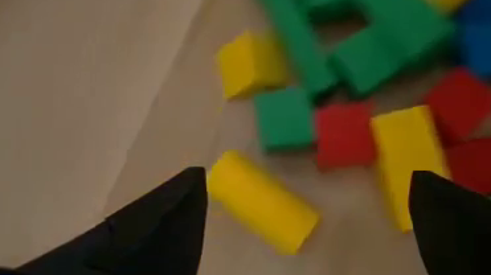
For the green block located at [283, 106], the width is 3.0cm.
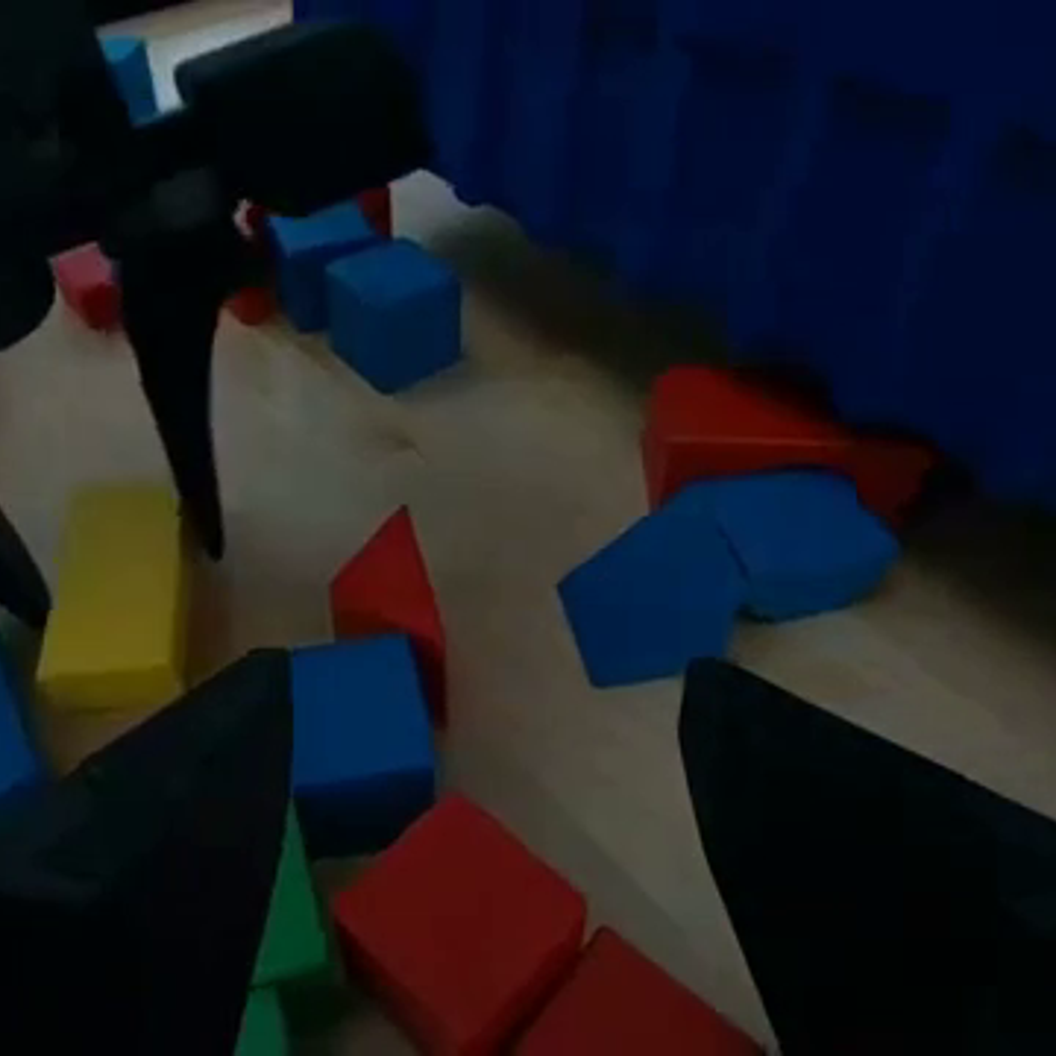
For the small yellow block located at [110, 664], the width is 3.0cm.
